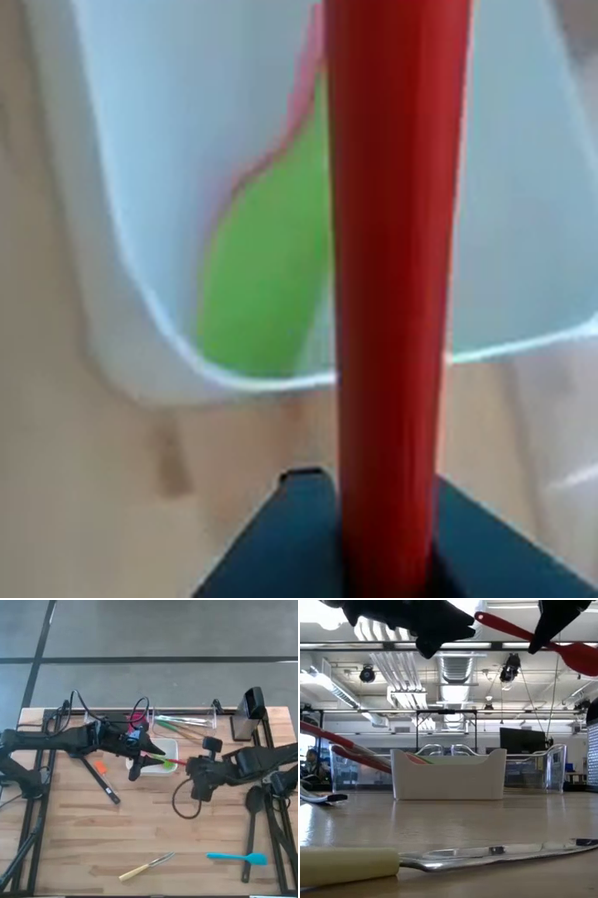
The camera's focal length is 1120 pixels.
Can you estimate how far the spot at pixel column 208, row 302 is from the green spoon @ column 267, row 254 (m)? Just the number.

0.023

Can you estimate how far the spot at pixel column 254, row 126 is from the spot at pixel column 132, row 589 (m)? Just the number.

0.150

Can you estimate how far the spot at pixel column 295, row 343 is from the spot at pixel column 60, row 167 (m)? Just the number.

0.088

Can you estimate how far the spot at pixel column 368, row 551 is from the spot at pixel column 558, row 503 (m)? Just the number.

0.315

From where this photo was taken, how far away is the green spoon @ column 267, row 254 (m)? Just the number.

0.333

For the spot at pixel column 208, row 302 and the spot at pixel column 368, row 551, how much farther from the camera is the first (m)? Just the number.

0.244

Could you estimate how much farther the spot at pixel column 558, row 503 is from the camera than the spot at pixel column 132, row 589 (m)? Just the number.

0.067

